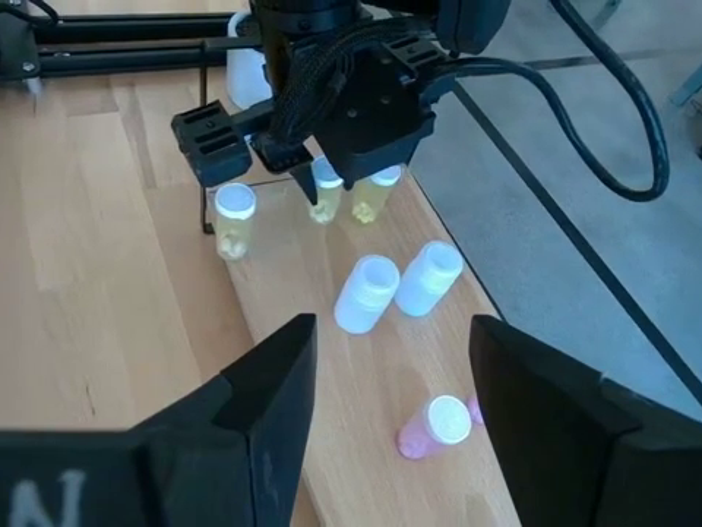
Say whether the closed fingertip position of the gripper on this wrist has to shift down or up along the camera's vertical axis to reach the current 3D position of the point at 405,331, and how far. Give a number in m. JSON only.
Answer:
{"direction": "down", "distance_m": 0.034}

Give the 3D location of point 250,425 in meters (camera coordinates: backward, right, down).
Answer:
(-0.062, -0.013, 0.021)

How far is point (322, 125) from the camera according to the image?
0.856ft

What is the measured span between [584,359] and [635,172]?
1.115 metres

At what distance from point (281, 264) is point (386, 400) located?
13.0 centimetres

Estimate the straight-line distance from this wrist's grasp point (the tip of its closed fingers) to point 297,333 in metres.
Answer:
0.026

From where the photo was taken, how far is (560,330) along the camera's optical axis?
1.536 m

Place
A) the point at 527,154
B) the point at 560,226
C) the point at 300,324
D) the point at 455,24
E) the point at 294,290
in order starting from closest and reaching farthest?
the point at 300,324
the point at 455,24
the point at 294,290
the point at 560,226
the point at 527,154

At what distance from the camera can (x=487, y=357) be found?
94 mm

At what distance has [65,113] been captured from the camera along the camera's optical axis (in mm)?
458

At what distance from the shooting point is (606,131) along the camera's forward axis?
7.463 ft

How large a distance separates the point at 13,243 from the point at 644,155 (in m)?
2.533

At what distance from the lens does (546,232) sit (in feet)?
5.830

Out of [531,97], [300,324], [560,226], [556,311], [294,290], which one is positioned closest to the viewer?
[300,324]

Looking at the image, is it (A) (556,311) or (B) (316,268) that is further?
(A) (556,311)

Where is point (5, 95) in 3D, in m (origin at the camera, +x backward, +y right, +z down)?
(-0.451, -0.335, -0.162)

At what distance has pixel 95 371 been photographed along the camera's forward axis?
1.108ft

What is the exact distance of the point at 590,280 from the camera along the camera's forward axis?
169.4cm

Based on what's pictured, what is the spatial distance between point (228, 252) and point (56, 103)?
27.0 cm

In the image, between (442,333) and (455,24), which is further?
(442,333)

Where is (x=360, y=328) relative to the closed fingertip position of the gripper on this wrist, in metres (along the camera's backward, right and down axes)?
(-0.239, -0.003, 0.030)

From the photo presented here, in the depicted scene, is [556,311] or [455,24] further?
[556,311]

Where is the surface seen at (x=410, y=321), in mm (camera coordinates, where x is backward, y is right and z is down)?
(-370, 46, 45)

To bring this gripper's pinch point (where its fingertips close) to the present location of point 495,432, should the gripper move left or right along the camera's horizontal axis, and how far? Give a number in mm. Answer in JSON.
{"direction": "right", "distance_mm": 18}

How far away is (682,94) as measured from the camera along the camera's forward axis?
102.70 inches

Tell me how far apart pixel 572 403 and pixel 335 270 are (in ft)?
1.041

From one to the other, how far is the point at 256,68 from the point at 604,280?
1616 mm
